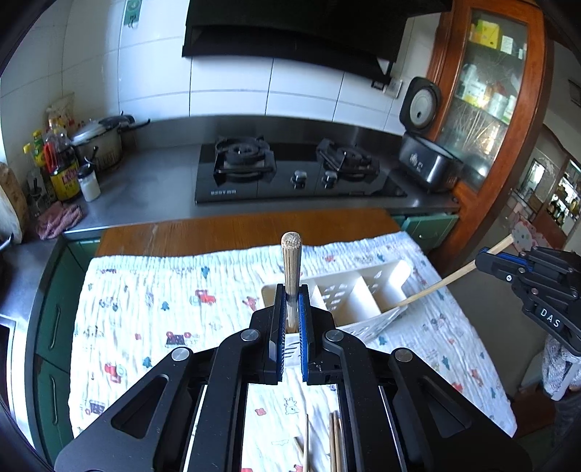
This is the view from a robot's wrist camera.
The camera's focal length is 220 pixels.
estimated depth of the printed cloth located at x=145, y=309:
0.300 metres
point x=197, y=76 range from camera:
0.658 metres
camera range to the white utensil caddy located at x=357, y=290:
0.273 metres
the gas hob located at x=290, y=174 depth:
0.730 metres
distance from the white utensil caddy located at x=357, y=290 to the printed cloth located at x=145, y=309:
0.335 metres
